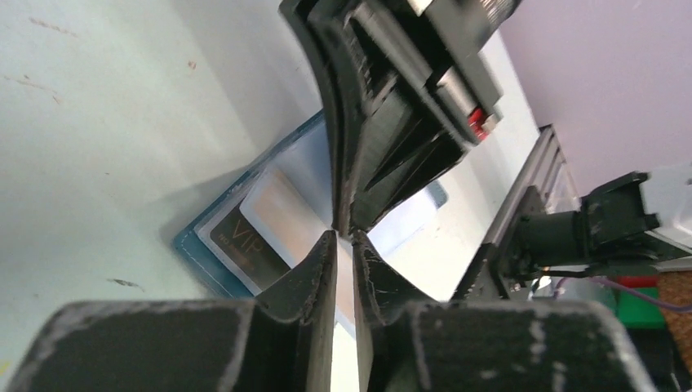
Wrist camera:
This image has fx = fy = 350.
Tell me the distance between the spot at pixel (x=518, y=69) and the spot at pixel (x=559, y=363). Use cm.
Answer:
Best guess: 70.8 cm.
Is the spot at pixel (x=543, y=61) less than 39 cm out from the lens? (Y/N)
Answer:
N
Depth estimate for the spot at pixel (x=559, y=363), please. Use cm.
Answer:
Depth: 3.0 cm.
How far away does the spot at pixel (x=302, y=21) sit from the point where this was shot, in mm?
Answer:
Estimated at 143 mm.
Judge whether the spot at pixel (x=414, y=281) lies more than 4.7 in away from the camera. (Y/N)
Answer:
Y
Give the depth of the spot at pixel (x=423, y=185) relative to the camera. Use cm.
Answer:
Roughly 18.6 cm from the viewpoint.
